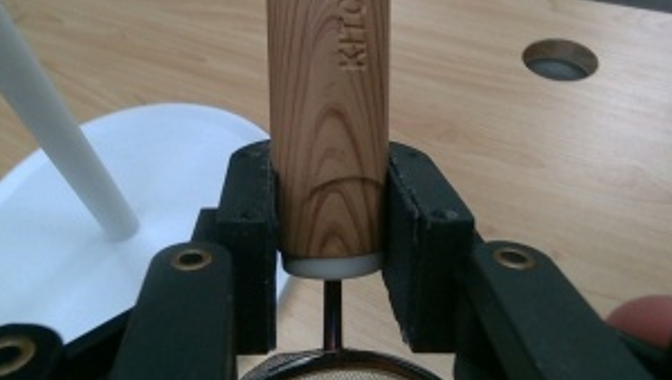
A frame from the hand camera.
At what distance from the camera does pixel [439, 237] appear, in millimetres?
approximately 78 mm
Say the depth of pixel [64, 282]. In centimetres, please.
approximately 25.6 cm
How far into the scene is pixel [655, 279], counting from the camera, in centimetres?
approximately 25.0 cm
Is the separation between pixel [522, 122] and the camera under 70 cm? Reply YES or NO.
YES
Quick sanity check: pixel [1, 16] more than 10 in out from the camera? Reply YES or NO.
NO
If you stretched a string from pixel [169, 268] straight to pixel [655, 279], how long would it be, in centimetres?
approximately 25.7 cm
